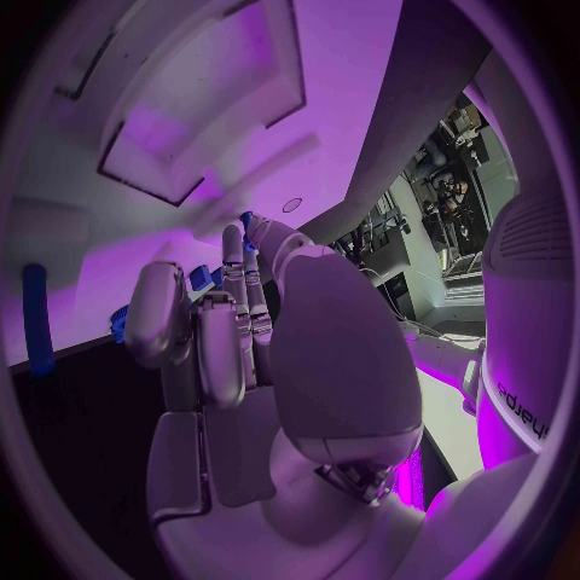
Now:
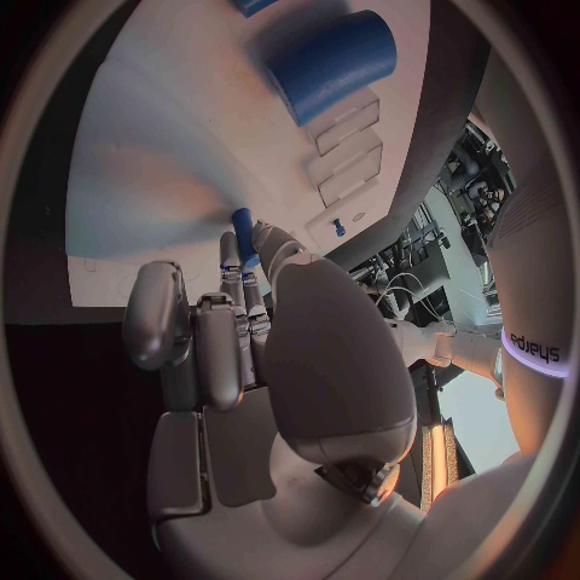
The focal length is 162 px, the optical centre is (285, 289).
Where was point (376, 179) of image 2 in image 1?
[319, 138]
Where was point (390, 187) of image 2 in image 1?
[349, 160]
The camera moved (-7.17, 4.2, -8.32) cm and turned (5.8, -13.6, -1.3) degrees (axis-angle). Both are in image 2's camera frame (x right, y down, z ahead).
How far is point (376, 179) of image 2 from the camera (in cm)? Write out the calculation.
Match in image 1: (319, 138)
Lens distortion: too large to triangulate
Depth by eye ~ 17.5 cm
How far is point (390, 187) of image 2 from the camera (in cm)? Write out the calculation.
Match in image 1: (349, 160)
Lens distortion: too large to triangulate
Depth by eye ~ 21.1 cm
